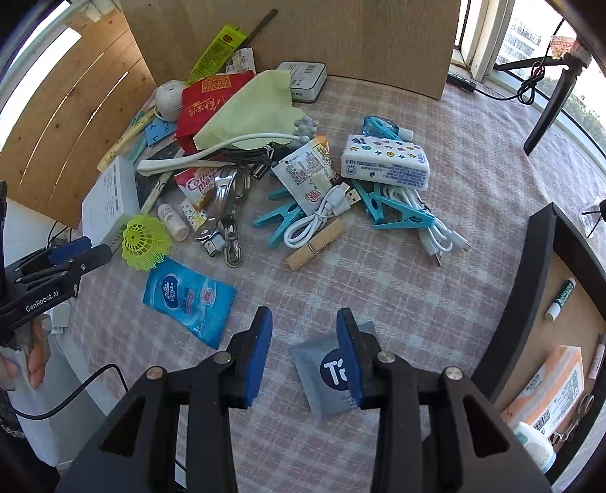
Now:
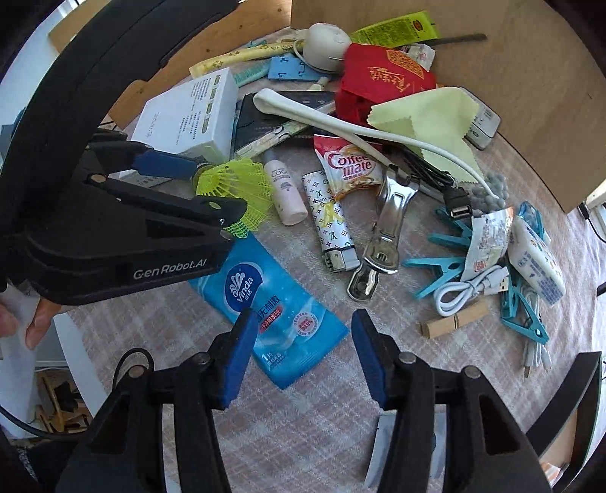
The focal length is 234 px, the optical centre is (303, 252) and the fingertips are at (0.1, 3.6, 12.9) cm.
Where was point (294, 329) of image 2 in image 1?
[202, 303]
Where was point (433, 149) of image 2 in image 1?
[238, 139]
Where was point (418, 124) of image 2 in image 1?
[232, 125]
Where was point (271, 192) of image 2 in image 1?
[164, 225]
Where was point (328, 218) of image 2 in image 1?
[198, 224]
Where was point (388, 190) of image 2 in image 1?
[217, 186]
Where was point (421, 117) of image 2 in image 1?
[236, 117]
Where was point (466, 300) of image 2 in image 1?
[315, 227]
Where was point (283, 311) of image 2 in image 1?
[193, 294]
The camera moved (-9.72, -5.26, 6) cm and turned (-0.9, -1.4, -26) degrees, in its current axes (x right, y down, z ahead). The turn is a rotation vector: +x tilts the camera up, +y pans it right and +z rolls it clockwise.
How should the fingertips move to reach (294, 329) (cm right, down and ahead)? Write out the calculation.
Match in image 1: (202, 303)
Lens distortion: too large to triangulate
Estimated depth ≈ 15.0 cm
Right of the camera ≈ -0.6 cm
Down from the camera ≈ 5.2 cm
Offset = (right, down, depth) − fingertips = (-0.6, 5.2, 15.0) − (0.1, 3.6, 12.9) = (-0.7, 1.6, 2.1) cm
Would closing now pinch that exact spot? no
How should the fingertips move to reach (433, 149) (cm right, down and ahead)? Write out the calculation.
Match in image 1: (238, 139)
Lens distortion: too large to triangulate
Estimated depth ≈ 13.3 cm
Right of the camera ≈ 9.0 cm
Down from the camera ≈ -7.2 cm
Offset = (right, down, depth) − fingertips = (9.0, -7.2, 13.3) − (0.1, 3.6, 12.9) = (8.9, -10.8, 0.4) cm
Would closing now pinch that exact spot? no
